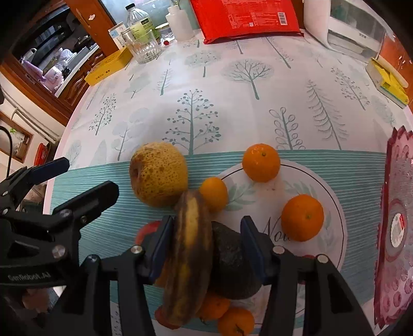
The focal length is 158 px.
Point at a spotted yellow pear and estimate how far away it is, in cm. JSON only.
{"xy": [158, 174], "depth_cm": 14.0}
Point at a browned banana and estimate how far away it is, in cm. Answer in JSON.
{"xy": [189, 248], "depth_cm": 9.0}
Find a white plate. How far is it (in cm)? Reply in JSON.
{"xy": [332, 206], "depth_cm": 14.1}
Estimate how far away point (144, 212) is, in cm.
19.1
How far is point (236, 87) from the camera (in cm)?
22.3
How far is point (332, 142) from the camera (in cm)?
16.2
